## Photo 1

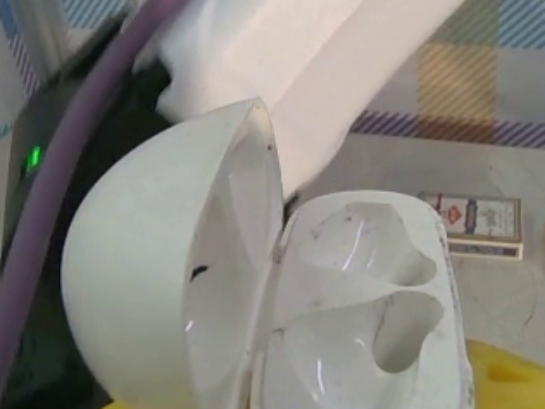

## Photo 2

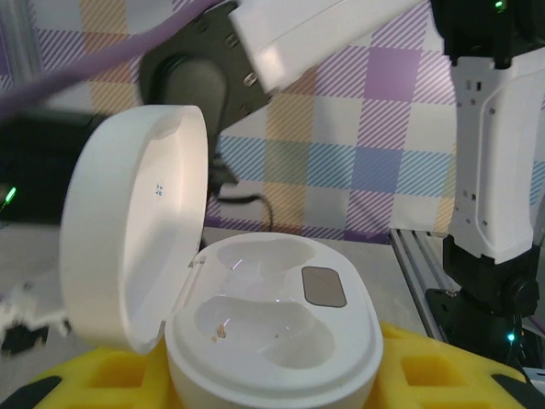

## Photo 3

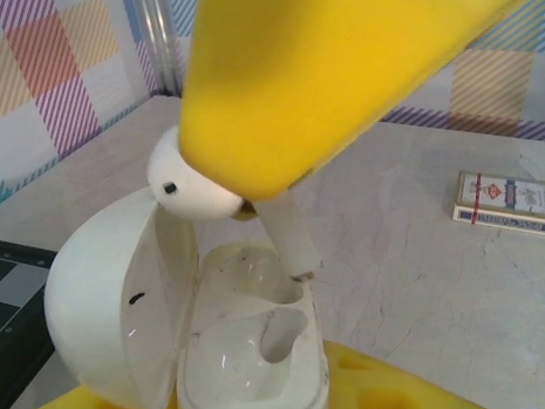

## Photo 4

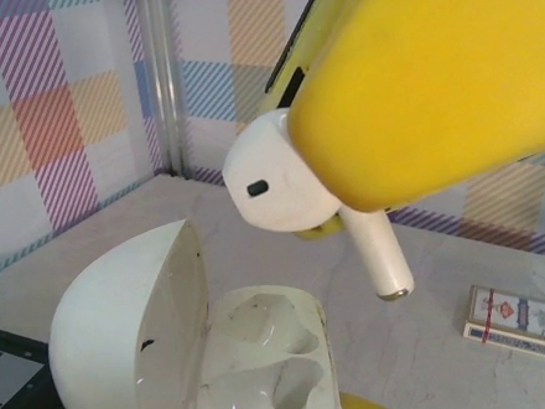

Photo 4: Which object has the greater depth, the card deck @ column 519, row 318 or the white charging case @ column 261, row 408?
the card deck
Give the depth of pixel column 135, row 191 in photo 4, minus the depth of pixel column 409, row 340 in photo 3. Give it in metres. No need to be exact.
0.39 meters
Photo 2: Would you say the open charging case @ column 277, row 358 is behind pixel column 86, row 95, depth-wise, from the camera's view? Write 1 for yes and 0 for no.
0
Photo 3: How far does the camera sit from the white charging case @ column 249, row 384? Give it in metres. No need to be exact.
0.06 meters
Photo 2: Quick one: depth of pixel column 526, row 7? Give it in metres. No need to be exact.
0.24 meters
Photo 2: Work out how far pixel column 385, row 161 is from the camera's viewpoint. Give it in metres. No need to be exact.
0.69 meters
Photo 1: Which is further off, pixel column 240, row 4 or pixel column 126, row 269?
pixel column 240, row 4
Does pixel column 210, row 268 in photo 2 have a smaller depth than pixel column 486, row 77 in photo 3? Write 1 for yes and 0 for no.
1
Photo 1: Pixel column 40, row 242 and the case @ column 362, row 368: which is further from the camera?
pixel column 40, row 242
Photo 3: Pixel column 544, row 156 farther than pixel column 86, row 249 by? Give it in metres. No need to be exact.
0.45 meters
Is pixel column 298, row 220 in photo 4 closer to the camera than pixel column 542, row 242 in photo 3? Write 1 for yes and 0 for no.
1
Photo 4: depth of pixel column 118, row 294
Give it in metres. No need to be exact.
0.06 meters
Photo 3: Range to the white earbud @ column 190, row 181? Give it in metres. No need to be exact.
0.06 meters
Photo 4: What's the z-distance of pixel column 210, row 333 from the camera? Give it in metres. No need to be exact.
0.07 meters
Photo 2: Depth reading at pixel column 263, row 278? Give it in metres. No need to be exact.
0.08 meters
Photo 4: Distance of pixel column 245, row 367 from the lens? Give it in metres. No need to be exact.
0.07 meters
